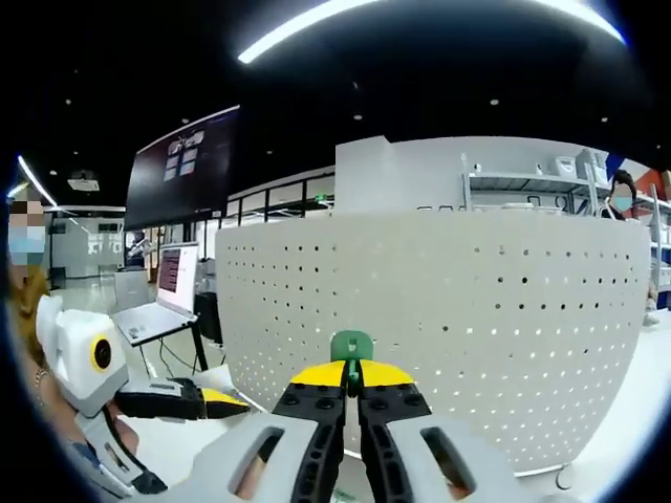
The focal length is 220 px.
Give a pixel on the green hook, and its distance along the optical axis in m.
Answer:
[351,346], 0.123 m

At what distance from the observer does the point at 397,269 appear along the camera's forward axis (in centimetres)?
22.2

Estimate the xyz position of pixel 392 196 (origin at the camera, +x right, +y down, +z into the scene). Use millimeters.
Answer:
(540, -750, 2618)

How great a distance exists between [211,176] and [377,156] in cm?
255.4

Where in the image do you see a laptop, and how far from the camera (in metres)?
[168, 300], 0.616 metres

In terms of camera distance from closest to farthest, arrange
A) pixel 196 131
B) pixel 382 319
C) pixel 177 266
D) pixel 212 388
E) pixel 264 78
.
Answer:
pixel 382 319 < pixel 212 388 < pixel 196 131 < pixel 177 266 < pixel 264 78

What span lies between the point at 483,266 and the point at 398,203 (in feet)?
8.578

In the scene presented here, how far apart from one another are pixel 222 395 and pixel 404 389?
186 mm

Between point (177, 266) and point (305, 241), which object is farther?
point (177, 266)

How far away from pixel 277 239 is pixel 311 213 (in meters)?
3.606

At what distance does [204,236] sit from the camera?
4.555m

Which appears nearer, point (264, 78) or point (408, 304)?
point (408, 304)

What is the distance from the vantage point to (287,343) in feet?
0.988

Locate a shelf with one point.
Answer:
(524, 173)

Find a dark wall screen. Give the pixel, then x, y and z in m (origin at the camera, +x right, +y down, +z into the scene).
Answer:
(184,168), at (-0.517, -0.281, 0.512)

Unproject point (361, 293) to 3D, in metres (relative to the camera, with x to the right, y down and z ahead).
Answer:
(0.014, 0.040, 0.242)

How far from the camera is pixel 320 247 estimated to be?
26.7 cm

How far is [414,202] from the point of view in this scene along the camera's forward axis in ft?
8.447

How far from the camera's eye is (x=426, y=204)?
2.510 m

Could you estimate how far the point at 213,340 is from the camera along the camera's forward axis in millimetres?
2040

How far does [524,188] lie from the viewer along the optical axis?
1.800m
